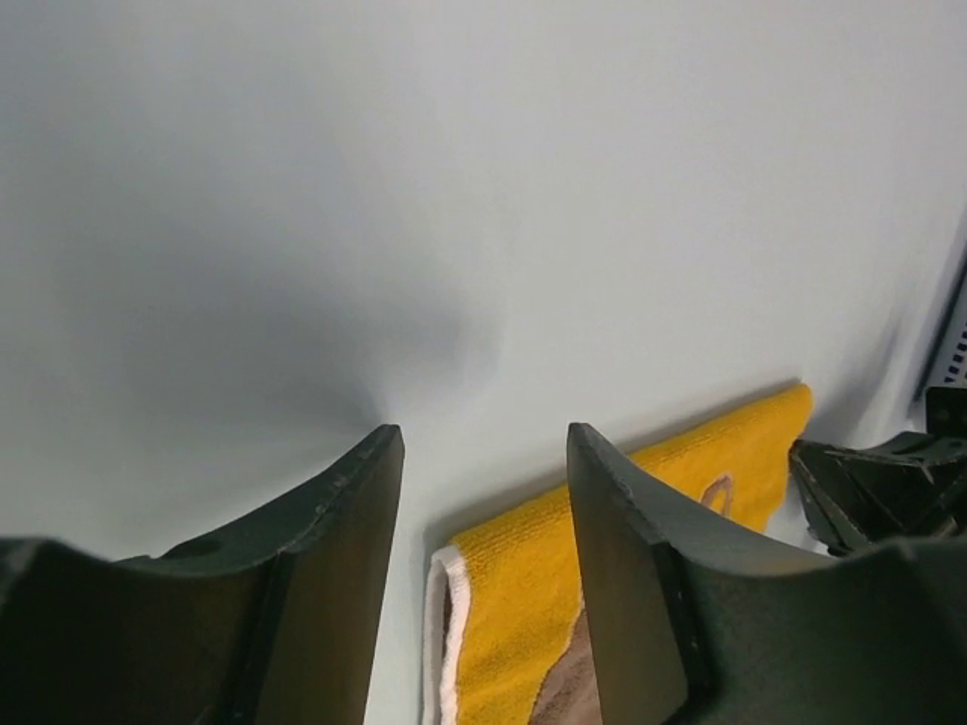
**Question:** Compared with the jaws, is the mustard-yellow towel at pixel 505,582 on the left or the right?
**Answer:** Right.

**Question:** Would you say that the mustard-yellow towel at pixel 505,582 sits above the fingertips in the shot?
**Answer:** No.

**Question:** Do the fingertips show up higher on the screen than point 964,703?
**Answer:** Yes.

